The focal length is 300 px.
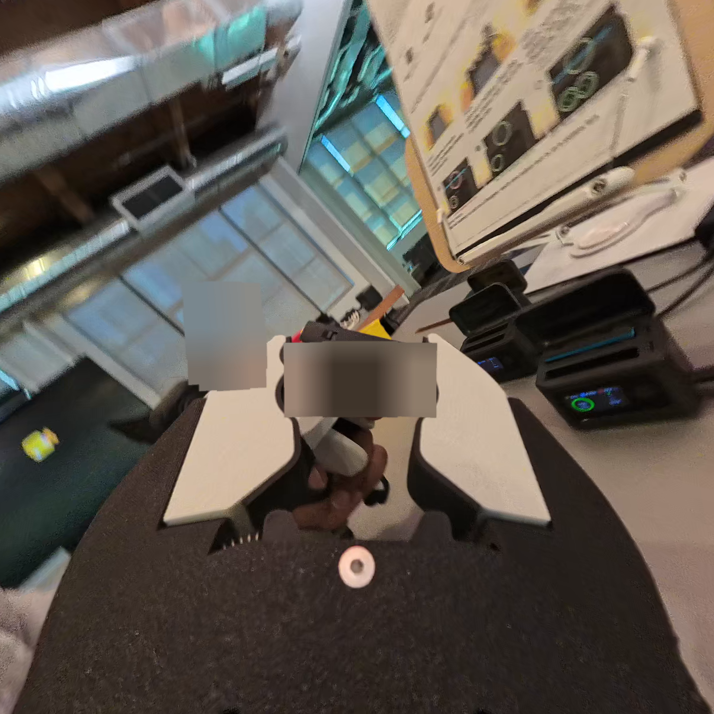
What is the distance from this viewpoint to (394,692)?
3.8cm

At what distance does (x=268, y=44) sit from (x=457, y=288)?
3511 mm

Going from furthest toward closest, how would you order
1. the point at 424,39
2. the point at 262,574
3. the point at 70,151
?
the point at 70,151 → the point at 424,39 → the point at 262,574

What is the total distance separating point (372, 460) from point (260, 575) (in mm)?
202

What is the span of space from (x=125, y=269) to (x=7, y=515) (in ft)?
8.938

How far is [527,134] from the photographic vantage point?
31.6 cm

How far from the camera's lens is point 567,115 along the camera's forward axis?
10.98 inches

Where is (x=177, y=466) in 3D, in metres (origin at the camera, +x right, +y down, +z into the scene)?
(-0.042, 0.026, 0.070)

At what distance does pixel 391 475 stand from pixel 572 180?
14.50 inches

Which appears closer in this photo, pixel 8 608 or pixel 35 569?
pixel 8 608

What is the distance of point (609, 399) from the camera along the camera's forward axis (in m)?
0.199

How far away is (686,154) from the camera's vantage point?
0.737 feet

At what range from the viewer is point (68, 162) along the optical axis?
2.523 meters

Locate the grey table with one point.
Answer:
[618,502]

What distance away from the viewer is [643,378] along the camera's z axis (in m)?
0.179

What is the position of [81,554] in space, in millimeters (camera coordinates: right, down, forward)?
(-50, 36, 55)

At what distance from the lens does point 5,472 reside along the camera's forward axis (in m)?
2.011

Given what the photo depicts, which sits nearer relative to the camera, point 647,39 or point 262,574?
point 262,574
